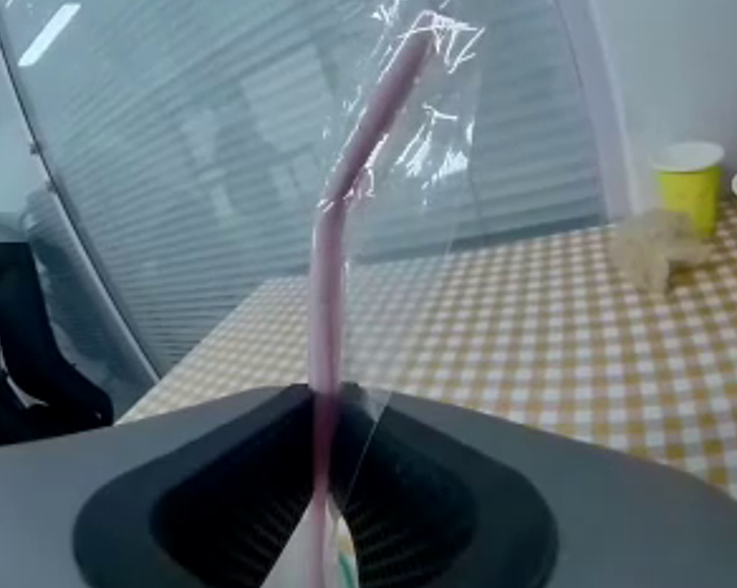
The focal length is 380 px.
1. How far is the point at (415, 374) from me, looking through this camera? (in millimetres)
328mm
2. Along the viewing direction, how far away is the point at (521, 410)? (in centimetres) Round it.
26cm
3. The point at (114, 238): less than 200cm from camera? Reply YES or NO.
YES
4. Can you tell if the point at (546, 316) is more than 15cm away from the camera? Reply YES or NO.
YES
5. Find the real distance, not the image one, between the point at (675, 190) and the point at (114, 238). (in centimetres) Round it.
100cm
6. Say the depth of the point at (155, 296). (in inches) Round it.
33in
